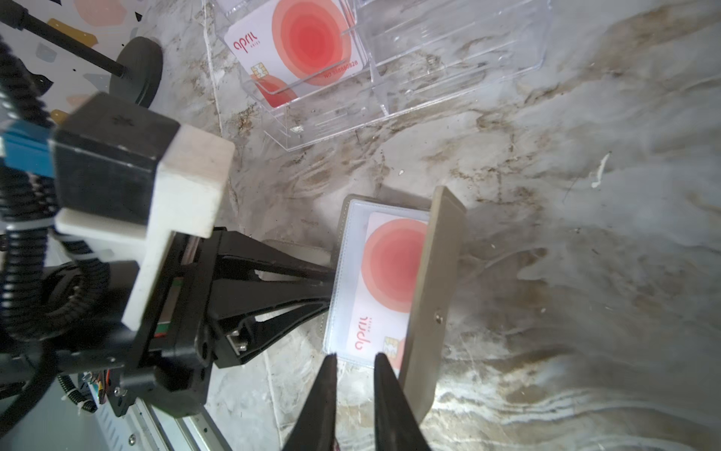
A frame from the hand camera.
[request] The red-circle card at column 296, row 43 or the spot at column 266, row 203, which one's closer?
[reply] red-circle card at column 296, row 43
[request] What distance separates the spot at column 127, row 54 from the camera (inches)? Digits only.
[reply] 14.5
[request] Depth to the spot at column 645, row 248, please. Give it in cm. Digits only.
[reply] 12.6
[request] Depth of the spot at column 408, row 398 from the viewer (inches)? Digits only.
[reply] 3.9
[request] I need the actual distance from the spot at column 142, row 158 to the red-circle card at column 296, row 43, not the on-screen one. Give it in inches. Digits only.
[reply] 5.4
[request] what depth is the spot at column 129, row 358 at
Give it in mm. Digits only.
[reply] 109
